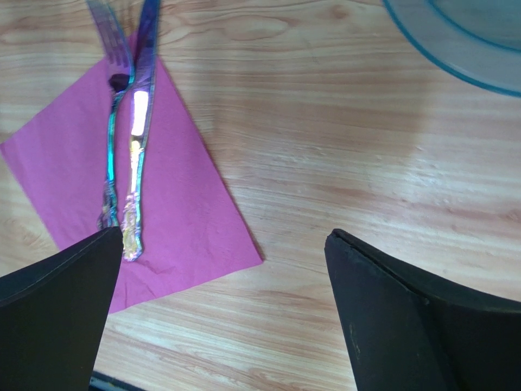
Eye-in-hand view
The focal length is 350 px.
Question: Using clock directions with 12 straight ahead, is the fork @ <112, 37> nearer 3 o'clock or 9 o'clock for someone in front of the camera facing it?
Answer: 3 o'clock

Question: In a selfie-style mirrored version of this photo, is the fork @ <112, 37> on the left side?
Answer: no

Question: If you push the knife @ <146, 39> toward the centre of the photo, on which side of it are you, left or right?
Answer: left

